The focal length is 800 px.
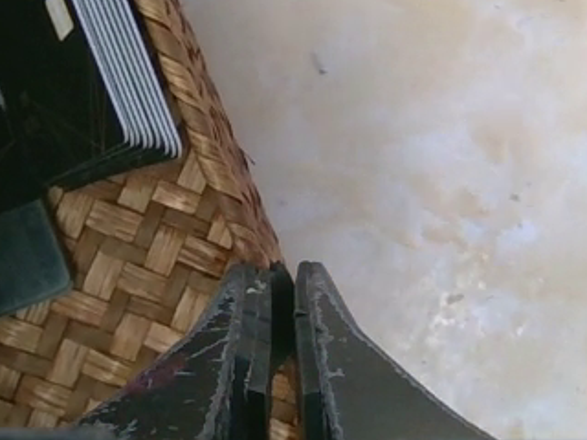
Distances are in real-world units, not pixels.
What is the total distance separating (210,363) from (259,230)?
6.6cm

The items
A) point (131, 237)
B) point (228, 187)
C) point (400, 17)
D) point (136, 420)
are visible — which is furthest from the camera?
point (400, 17)

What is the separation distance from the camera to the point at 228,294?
0.12m

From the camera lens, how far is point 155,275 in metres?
0.19

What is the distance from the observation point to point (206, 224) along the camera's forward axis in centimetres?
18.5

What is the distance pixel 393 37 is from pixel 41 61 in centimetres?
10.4

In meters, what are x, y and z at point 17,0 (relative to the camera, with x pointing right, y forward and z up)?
(-0.055, 0.155, 0.043)

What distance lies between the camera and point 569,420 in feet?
0.77

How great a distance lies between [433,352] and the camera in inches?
9.10

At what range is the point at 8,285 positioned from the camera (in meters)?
0.20

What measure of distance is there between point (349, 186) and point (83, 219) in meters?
0.07

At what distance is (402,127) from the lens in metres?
0.22

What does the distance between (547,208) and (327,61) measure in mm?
76

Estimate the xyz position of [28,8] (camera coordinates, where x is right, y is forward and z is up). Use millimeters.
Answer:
(-51, 152, 41)

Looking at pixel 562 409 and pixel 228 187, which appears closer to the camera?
pixel 228 187

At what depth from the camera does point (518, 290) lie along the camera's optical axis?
230 mm

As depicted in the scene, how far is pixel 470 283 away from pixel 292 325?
120 millimetres

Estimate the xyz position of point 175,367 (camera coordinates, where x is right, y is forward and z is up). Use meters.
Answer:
(-0.014, 0.095, -0.017)

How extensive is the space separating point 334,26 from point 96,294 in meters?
0.10

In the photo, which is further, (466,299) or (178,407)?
(466,299)

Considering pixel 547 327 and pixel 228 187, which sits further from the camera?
pixel 547 327

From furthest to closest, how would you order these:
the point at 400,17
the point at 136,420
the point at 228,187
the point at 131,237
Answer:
the point at 400,17 > the point at 131,237 > the point at 228,187 > the point at 136,420

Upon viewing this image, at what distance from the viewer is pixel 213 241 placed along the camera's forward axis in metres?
0.18
